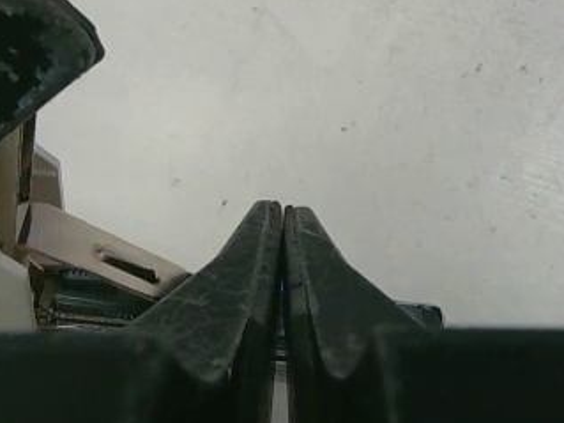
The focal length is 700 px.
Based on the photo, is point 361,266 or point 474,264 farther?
point 361,266

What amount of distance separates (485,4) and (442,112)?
0.06 m

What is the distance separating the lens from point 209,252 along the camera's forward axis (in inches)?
17.63

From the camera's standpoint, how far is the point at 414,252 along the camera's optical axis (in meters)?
0.35

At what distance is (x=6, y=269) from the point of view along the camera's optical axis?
10.6 centimetres

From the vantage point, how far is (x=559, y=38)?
31.9cm

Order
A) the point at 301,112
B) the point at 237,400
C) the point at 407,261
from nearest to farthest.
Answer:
the point at 237,400, the point at 407,261, the point at 301,112

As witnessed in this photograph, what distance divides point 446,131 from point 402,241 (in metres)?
0.06

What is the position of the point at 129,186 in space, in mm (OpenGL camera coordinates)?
(-112, 19, -517)

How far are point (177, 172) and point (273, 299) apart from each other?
386 mm

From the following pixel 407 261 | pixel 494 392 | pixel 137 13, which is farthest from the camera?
pixel 137 13

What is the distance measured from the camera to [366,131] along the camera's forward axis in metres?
0.38

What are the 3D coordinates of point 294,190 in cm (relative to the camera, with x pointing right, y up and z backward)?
(0.8, 1.3, -41.1)

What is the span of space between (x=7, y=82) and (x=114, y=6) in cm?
54.5

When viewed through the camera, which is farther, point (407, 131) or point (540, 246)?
point (407, 131)

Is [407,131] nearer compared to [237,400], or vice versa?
[237,400]

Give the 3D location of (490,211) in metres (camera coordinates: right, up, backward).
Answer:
(0.098, 0.000, -0.328)

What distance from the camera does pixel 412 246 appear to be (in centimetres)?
35.2

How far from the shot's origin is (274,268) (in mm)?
111

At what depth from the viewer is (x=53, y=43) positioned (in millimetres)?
75

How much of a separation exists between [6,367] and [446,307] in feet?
1.04

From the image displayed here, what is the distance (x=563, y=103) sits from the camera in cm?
31.4

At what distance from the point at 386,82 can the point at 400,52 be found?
0.72 inches
